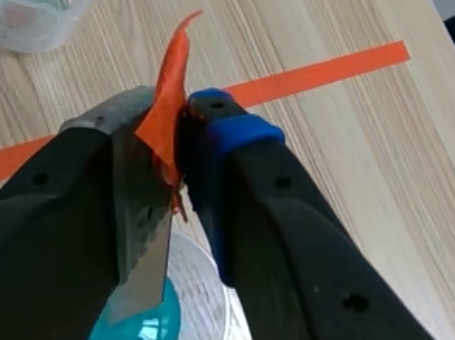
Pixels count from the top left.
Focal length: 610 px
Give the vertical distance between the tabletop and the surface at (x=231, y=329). 0 millimeters
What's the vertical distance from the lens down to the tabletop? 413 millimeters
